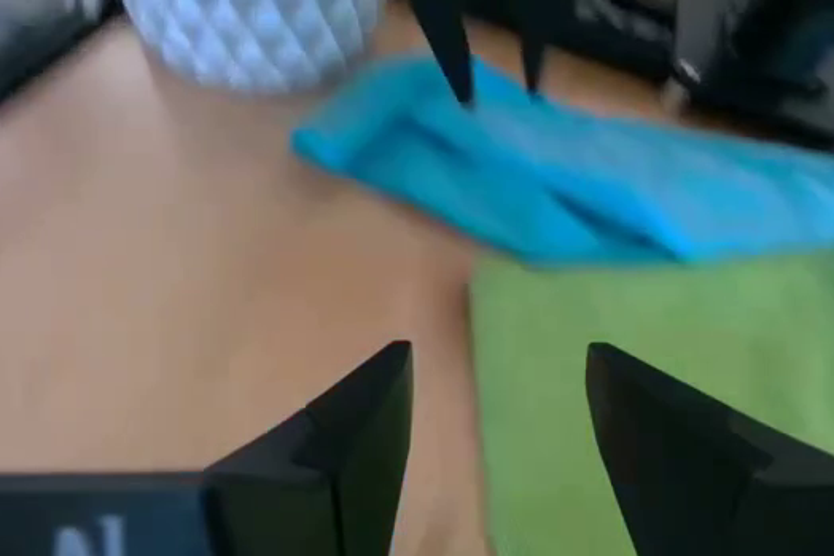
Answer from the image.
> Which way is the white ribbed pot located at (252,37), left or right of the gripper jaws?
Left!
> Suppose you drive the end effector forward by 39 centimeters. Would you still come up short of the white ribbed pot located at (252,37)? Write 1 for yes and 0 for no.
0
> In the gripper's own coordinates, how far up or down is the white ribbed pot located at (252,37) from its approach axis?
Up: 7.9 centimeters
